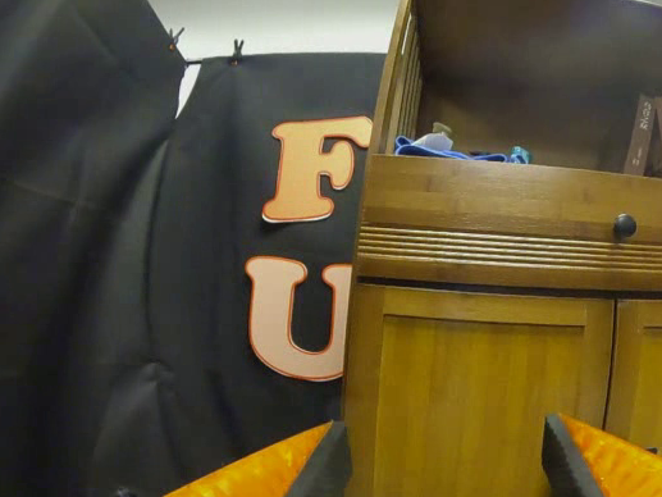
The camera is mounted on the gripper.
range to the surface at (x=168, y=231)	39.8 inches.
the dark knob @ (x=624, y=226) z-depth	13.6 inches.
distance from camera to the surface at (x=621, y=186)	14.4 inches.
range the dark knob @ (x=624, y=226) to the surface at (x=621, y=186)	2.3 inches.
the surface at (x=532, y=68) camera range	26.9 inches.
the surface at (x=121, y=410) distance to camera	31.7 inches.
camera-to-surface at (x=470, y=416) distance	15.1 inches.
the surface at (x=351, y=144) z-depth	40.4 inches.
